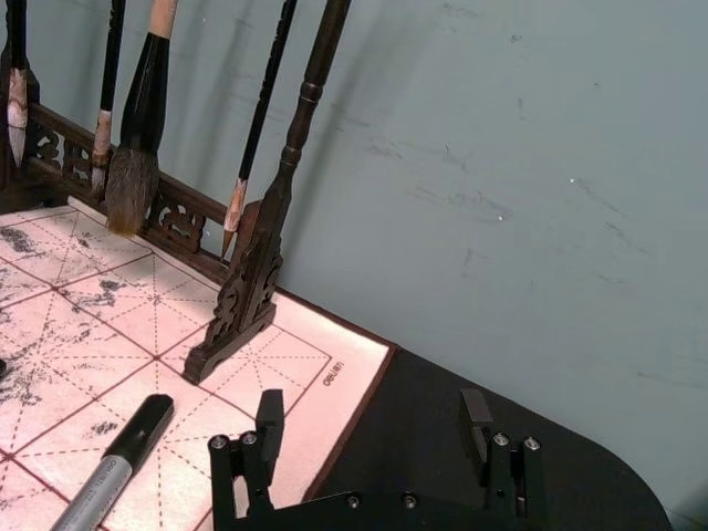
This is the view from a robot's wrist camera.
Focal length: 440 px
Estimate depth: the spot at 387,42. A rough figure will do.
36 cm
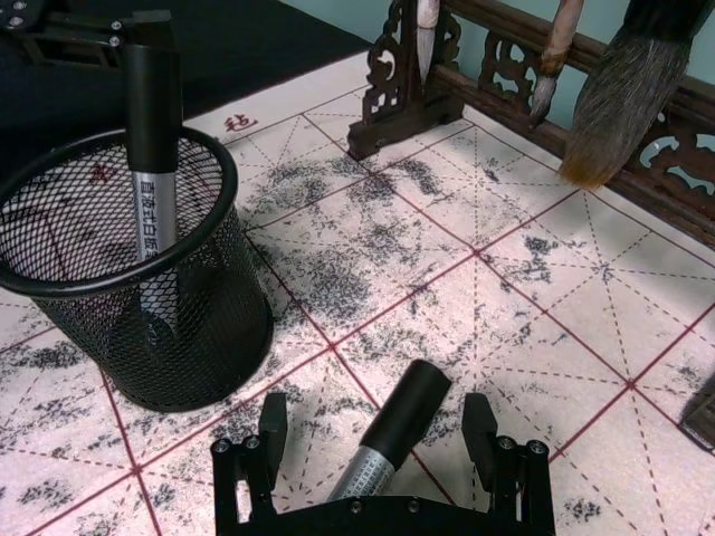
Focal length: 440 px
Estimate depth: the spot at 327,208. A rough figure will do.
29 cm
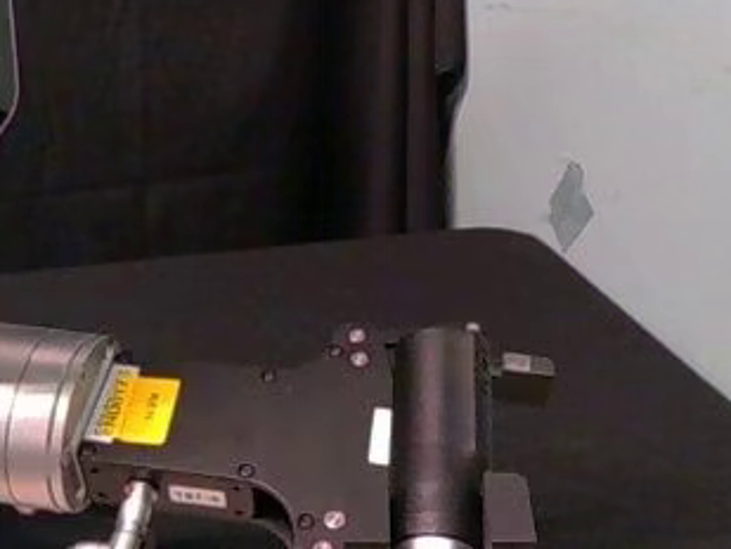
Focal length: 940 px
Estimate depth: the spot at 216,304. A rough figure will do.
69 cm
